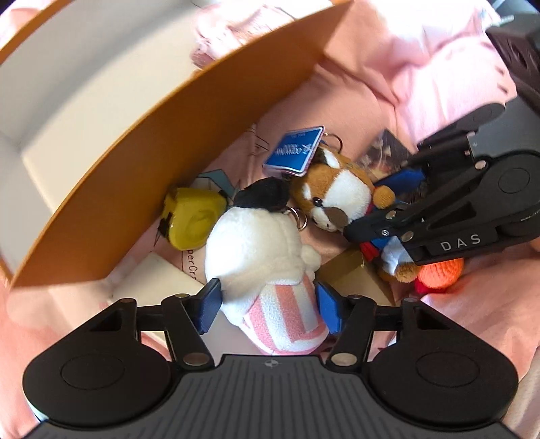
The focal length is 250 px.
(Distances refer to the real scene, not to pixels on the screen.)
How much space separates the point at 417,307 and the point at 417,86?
9.81 inches

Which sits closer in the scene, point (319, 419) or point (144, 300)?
point (319, 419)

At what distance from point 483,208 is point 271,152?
174 millimetres

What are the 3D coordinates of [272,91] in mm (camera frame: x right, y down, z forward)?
(1, -113, 191)

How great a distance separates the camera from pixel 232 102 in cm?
15.2

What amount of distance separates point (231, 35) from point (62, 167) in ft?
0.676

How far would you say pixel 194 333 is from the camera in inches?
2.83

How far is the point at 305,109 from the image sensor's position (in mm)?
229

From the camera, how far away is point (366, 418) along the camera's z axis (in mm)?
39

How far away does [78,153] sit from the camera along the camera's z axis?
0.618 feet

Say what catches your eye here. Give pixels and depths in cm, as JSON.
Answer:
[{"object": "orange knitted toy", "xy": [439, 270], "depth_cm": 15.3}, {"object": "yellow tape measure", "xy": [192, 216], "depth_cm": 18.5}, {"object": "tan box", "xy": [351, 274], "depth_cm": 18.1}, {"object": "blue tag", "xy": [294, 150], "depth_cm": 18.4}]

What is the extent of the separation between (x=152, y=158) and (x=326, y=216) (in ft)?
0.405

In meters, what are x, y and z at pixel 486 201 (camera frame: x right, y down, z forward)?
(0.094, -0.011, 0.080)

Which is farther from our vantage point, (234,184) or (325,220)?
(234,184)

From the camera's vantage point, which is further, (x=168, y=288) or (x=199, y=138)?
(x=168, y=288)

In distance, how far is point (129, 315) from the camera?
76 millimetres

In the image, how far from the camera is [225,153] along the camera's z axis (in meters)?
0.217

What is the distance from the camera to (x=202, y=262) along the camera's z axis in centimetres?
20.4
